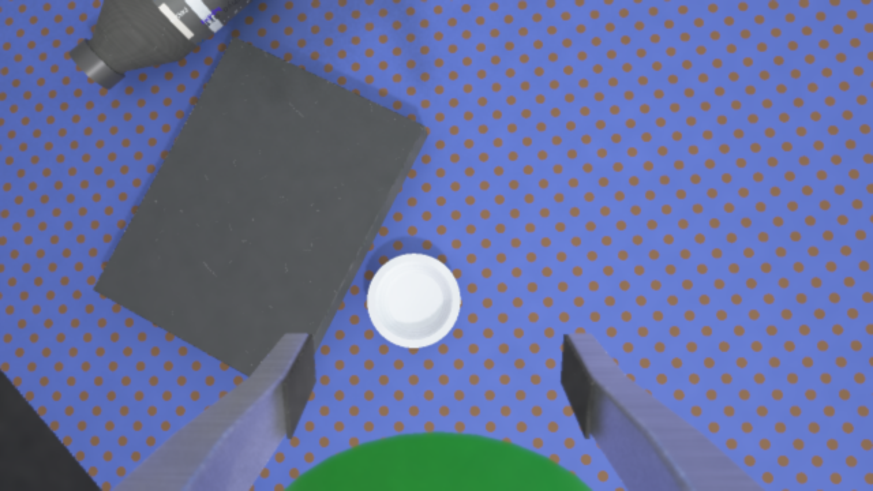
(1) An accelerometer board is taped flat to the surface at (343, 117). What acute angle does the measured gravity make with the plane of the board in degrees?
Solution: 90 deg
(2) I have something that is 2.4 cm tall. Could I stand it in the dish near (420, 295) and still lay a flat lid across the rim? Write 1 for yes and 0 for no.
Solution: 0
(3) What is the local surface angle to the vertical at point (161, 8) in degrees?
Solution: 50 deg
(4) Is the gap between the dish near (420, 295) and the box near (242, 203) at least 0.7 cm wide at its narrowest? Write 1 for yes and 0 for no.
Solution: 1
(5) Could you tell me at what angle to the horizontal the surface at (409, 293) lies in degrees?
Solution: 0 deg
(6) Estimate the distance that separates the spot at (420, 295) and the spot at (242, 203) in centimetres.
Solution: 12.7 cm
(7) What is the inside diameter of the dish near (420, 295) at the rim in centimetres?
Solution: 4.8 cm
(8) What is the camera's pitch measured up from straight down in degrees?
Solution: 8 deg
